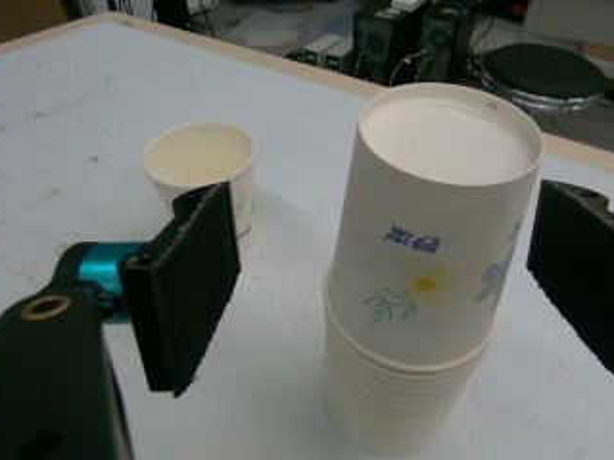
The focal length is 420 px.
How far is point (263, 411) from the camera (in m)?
0.235
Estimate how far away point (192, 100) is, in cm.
47.7
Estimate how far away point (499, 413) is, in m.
0.239
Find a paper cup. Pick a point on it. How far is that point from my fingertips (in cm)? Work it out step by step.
Where the fingertips would meet: at (383, 253), depth ≈ 11.2 cm
Paper cup: at (448, 146), depth ≈ 12.0 cm
Forward = object depth - fingertip depth = 12.0 - 11.2 = 0.8 cm
Right of the fingertips ≈ 1.9 cm
Down from the fingertips ≈ -3.0 cm
Distance = sqrt(forward^2 + right^2 + down^2) = sqrt(0.8^2 + 1.9^2 + (-3.0)^2) = 3.6 cm
